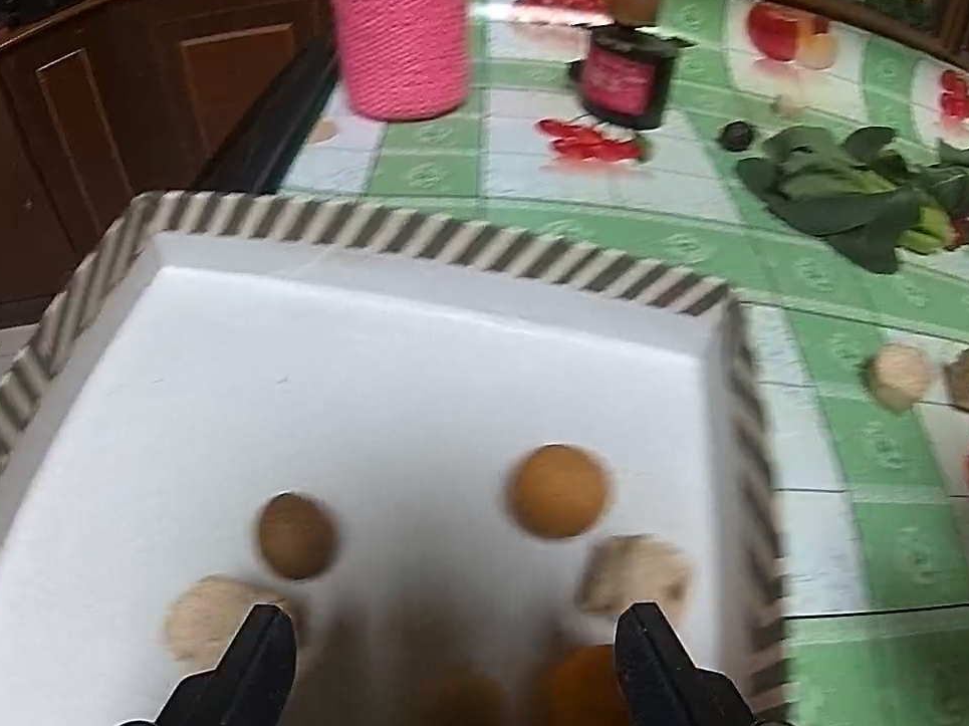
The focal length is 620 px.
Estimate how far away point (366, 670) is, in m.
0.15
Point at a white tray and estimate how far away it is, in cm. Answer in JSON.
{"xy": [383, 356], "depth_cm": 20.9}
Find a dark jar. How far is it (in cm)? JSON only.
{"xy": [625, 81], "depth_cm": 30.9}
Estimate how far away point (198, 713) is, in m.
0.08
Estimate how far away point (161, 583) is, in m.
0.16
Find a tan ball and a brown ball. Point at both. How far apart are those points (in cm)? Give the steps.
Tan ball: pixel (557, 492), depth ≈ 16.2 cm
Brown ball: pixel (296, 536), depth ≈ 15.4 cm
Gap across the image ≈ 6.9 cm
Depth gap = 16.2 − 15.4 = 0.8 cm
Total distance = √(gap across the image² + depth gap²) = √(6.9² + 0.8²) = 6.9 cm
